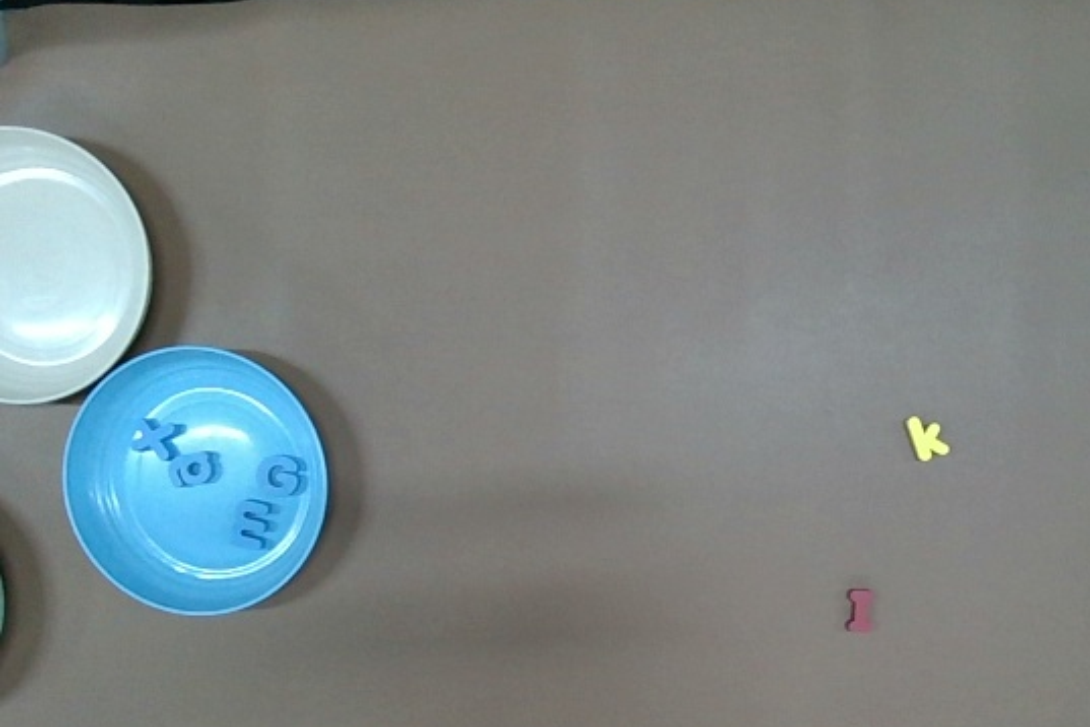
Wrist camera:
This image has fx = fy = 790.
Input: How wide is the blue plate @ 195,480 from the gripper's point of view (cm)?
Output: about 19.6 centimetres
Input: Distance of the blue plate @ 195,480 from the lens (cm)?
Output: about 58.7 centimetres
